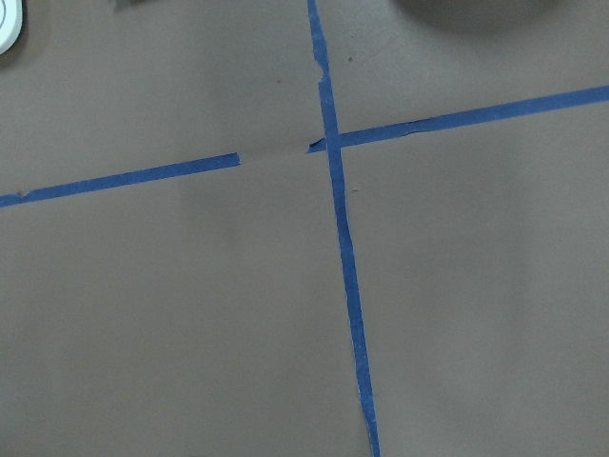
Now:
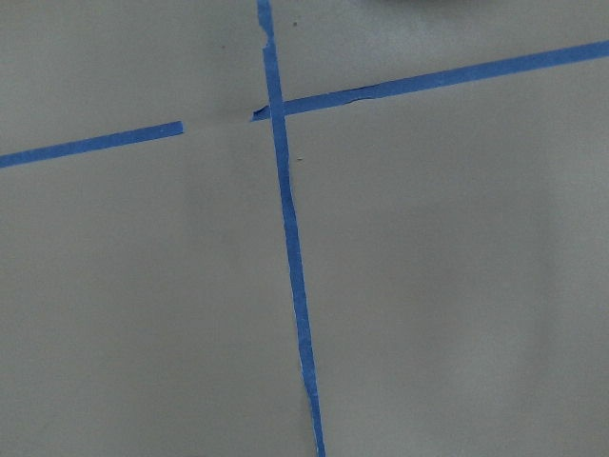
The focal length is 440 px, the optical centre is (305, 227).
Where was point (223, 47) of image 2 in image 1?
[278, 81]
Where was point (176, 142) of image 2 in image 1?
[233, 173]
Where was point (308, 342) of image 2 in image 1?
[366, 369]
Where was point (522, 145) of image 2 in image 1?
[577, 176]
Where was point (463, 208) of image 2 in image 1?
[519, 238]
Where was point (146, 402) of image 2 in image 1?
[203, 427]
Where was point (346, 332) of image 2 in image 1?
[404, 359]
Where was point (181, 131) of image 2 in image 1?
[237, 163]
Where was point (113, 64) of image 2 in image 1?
[170, 97]
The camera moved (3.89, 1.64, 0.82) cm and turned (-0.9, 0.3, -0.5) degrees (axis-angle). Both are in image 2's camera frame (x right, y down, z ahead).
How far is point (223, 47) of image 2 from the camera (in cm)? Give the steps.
Match in image 1: (278, 81)
Lens distortion: small
Without the rotation = (278, 81) rotated by (0.9, -0.3, 0.5) degrees = (277, 73)
Disparity in x = 277 − 223 = 54 px
Pixels from centre = 277 − 305 = -28 px
Depth = (focal length × move right − pixels from centre × move ahead) / disparity = (440 × 3.89 − (-28) × 0.82) / 54 = (1711.6 − (-22.96)) / 54 = 1734.56 / 54 = 32.1 cm
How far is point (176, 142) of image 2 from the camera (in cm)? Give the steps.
Match in image 1: (233, 173)
Lens distortion: small
Without the rotation = (233, 173) rotated by (0.9, -0.3, 0.5) degrees = (231, 165)
Disparity in x = 231 − 176 = 55 px
Pixels from centre = 231 − 305 = -74 px
Depth = (focal length × move right − pixels from centre × move ahead) / disparity = (440 × 3.89 − (-74) × 0.82) / 55 = (1711.6 − (-60.68)) / 55 = 1772.28 / 55 = 32.2 cm
